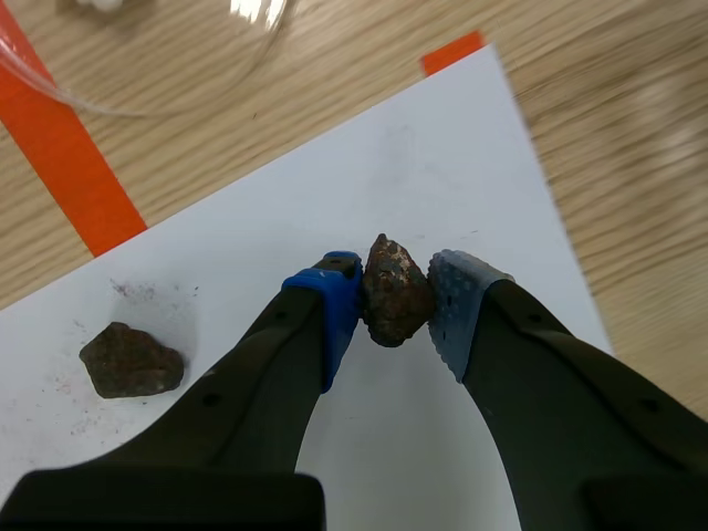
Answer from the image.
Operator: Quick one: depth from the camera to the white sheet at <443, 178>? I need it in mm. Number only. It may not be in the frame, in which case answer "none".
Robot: 134
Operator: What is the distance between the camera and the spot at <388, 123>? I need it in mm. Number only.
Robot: 130
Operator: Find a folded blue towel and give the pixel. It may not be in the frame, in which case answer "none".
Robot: none
